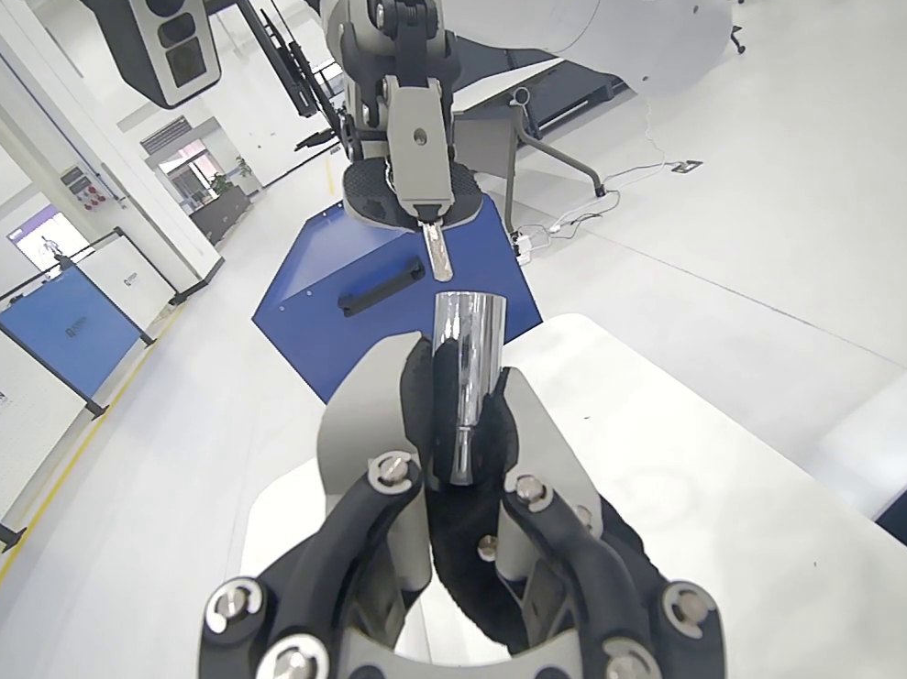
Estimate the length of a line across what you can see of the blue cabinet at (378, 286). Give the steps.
Physical size ~ 41.2 cm
Opposite edges: (258, 326), (509, 244)
Apparent size = sqrt((509 - 258)**2 + (326 - 244)**2) = 264 px
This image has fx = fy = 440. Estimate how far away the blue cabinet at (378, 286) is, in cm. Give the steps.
Distance from the camera = focal length * physical size / apparent size = 440 * 41.2 / 264 = 68.7 cm
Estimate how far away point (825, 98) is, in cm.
228.3
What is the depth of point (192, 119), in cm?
609.2
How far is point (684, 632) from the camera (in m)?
0.067
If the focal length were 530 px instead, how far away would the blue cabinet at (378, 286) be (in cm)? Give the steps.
Distance from the camera = focal length * physical size / apparent size = 530 * 41.2 / 264 = 82.7 cm
